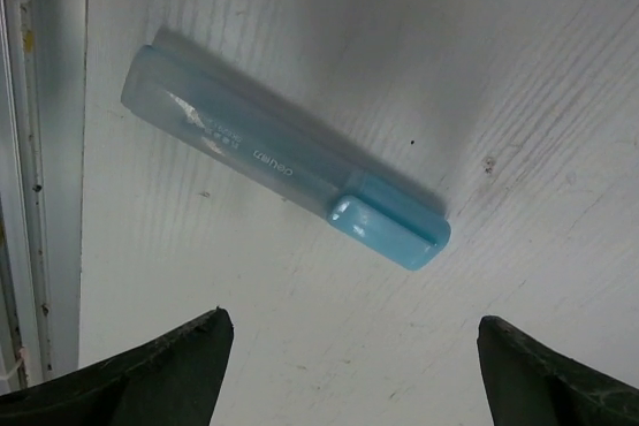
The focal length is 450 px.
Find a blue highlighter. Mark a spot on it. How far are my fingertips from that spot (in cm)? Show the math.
Where the fingertips would meet: at (341, 284), depth ~ 14.9 cm
Blue highlighter: at (223, 120), depth ~ 14.0 cm
Ahead = object depth - fingertip depth = 14.0 - 14.9 = -0.9 cm
Right of the fingertips ~ -3.6 cm
Down from the fingertips ~ -5.2 cm
Distance = sqrt(ahead**2 + right**2 + down**2) = sqrt((-0.9)**2 + (-3.6)**2 + (-5.2)**2) = 6.4 cm
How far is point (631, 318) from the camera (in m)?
0.220
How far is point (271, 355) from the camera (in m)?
0.273
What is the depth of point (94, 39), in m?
0.136
